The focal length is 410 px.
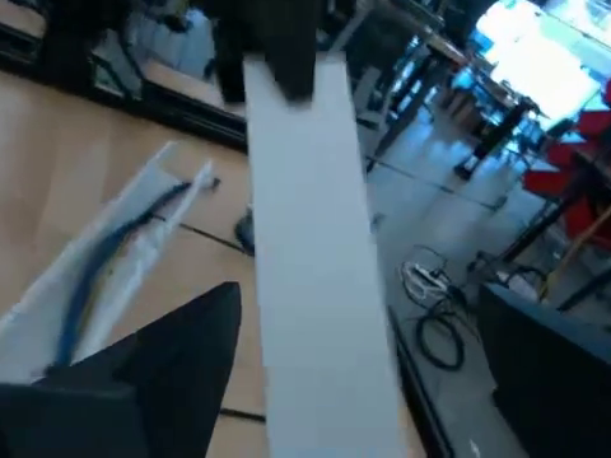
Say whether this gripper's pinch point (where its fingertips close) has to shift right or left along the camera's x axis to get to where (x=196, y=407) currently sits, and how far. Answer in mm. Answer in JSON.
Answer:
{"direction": "left", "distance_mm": 35}

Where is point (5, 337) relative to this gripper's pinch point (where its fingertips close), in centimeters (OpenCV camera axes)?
(-21.1, 5.2, 16.7)

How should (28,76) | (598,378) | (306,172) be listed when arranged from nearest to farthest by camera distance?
(598,378) < (306,172) < (28,76)

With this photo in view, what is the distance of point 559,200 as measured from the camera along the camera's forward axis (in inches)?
99.90

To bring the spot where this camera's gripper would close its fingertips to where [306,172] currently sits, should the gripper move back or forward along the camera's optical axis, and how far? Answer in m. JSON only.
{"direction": "forward", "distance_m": 0.023}

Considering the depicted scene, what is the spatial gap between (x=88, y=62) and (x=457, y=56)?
2541 millimetres

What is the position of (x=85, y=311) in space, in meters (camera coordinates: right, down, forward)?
(-0.165, 0.062, 0.314)

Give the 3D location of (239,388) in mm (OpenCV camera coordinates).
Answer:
(-54, 131, 340)

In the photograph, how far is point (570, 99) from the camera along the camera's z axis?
3795 mm

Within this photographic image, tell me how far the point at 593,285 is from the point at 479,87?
2.71 metres

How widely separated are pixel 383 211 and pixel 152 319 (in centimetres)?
259.7

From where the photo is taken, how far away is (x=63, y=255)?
1.093ft

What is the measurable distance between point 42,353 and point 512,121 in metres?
4.60

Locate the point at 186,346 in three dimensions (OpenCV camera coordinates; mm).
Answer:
(-21, 21, 74)

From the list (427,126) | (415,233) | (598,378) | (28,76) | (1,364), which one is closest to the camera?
(598,378)

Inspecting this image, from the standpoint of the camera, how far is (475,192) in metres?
4.17

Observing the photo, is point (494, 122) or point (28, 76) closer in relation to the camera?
point (28, 76)

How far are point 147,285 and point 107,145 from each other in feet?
0.65

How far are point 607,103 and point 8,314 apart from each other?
3122mm

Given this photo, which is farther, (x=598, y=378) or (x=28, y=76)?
(x=28, y=76)

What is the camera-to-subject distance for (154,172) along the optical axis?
0.47 meters

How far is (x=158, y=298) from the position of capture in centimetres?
35.9

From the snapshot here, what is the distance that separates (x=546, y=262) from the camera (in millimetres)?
3079

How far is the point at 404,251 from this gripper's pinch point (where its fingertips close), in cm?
253.7

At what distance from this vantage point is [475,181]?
14.089ft

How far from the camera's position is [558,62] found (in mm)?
3815
